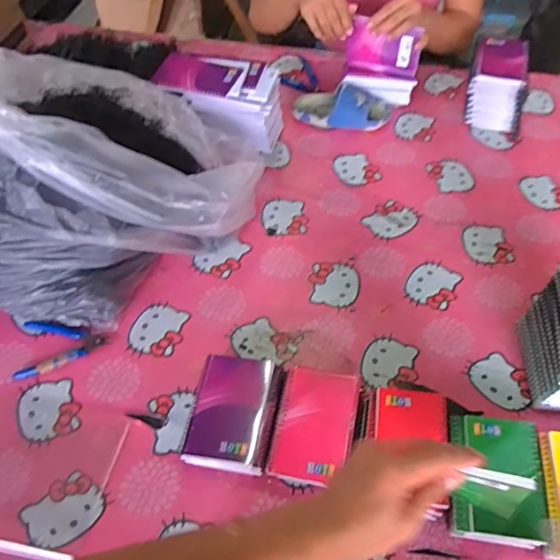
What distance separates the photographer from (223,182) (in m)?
0.679

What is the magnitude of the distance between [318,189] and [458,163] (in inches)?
10.30

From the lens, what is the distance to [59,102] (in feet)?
2.246

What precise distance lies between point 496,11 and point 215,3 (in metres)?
1.267

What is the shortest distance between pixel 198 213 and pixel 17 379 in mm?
317

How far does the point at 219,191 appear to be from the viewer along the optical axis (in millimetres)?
662

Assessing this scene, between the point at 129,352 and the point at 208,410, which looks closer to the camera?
the point at 208,410

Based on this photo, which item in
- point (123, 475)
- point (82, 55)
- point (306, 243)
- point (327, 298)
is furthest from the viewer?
point (82, 55)

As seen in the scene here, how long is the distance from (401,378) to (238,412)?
0.216 m

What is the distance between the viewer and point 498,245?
77.1 cm

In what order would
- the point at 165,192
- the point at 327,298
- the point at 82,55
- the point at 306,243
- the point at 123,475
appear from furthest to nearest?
the point at 82,55
the point at 306,243
the point at 327,298
the point at 165,192
the point at 123,475

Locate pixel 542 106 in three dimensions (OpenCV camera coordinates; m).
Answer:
(0.523, -0.338, 0.995)

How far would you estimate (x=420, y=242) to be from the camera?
785 millimetres

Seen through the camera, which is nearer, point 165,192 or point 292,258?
point 165,192

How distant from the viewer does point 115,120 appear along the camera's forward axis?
0.735 metres

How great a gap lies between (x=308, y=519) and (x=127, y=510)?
295 millimetres

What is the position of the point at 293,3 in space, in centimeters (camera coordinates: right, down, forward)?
(3.1, -52.3, 101.6)

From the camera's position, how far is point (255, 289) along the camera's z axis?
28.96 inches

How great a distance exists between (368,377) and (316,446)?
0.121 metres

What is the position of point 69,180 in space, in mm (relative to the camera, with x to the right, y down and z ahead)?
(-243, -112, 614)

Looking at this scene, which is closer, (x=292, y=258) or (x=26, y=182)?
(x=26, y=182)

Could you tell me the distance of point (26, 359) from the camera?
26.83 inches

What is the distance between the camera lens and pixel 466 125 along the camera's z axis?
97.4cm
